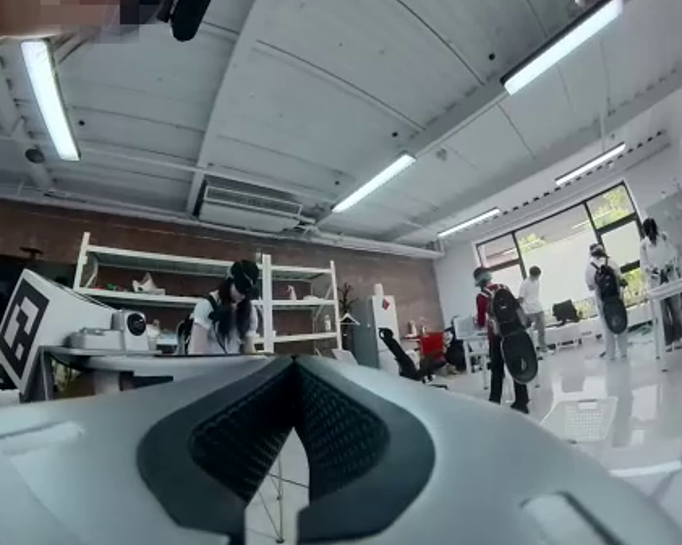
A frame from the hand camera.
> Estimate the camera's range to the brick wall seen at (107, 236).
roughly 221.3 cm
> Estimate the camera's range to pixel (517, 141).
roughly 259.1 cm
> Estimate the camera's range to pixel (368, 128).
roughly 220.7 cm
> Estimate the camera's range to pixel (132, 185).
roughly 232.0 cm
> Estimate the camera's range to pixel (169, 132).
roughly 173.1 cm
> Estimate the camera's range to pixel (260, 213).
roughly 292.4 cm
